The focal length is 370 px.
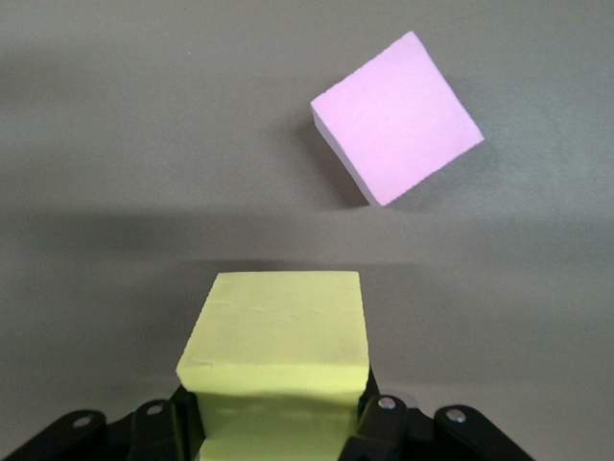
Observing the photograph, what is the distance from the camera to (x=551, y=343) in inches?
9.65

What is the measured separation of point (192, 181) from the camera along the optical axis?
9.79 inches

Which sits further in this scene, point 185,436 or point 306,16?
point 306,16

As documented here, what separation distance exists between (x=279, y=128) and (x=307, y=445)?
18.1 centimetres

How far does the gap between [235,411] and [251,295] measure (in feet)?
0.152

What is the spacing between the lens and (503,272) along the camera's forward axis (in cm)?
24.2

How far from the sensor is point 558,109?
230 millimetres

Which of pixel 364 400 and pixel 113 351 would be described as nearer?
pixel 364 400

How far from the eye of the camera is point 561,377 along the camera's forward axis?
9.73 inches

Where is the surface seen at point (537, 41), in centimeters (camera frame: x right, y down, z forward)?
(14.1, -11.7, 22.7)

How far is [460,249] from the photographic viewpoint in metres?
0.243

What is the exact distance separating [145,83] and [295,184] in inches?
4.75

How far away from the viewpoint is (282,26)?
0.771 ft

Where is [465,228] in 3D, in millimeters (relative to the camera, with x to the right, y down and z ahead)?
(102, -3, 241)

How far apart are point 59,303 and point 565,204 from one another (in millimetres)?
351

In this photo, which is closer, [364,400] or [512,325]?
[364,400]

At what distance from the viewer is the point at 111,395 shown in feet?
0.880

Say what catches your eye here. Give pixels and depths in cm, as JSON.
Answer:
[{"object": "yellow block", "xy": [276, 342], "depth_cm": 12.6}]
